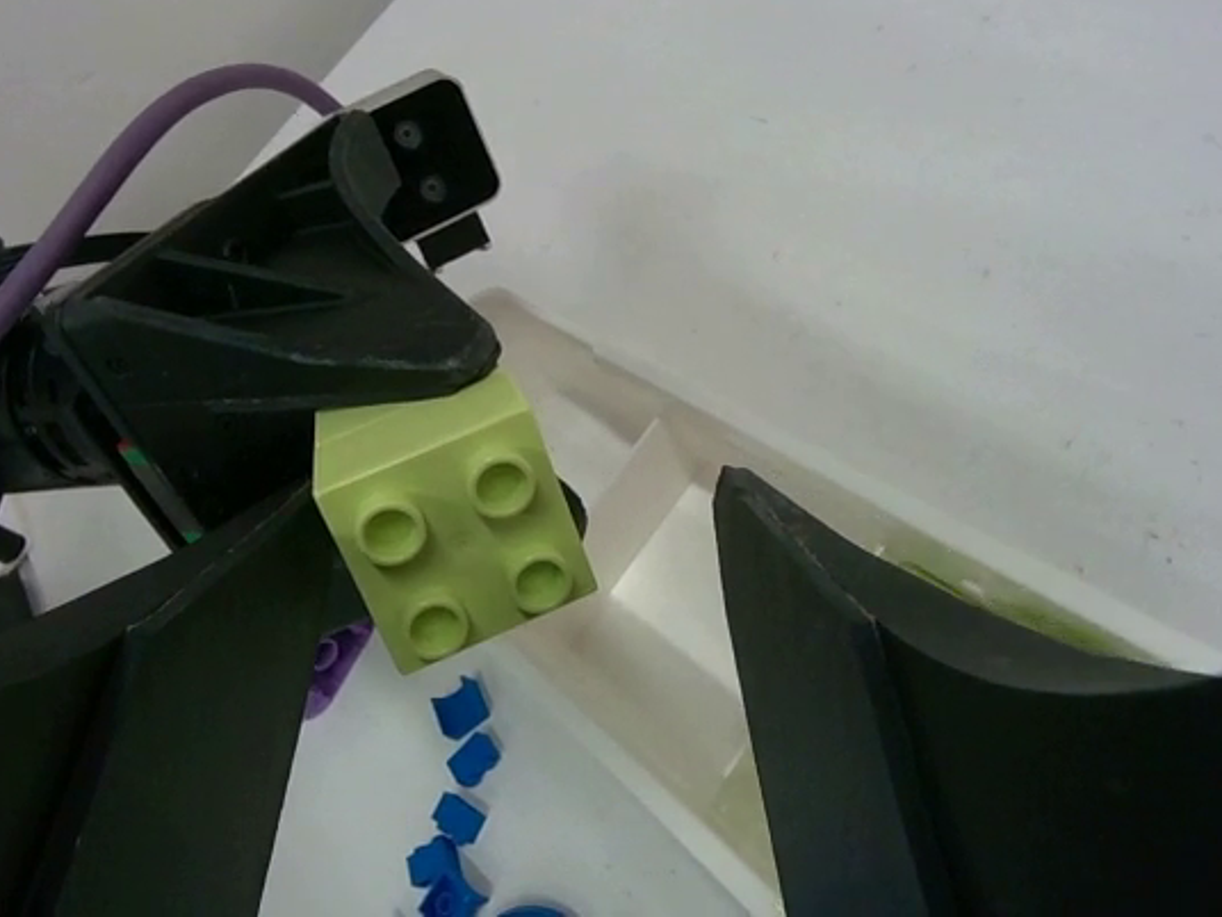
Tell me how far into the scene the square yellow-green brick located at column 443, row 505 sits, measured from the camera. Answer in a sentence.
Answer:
The z-distance from the camera to the square yellow-green brick located at column 443, row 505 is 129 millimeters.
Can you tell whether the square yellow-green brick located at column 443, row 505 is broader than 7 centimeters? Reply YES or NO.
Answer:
NO
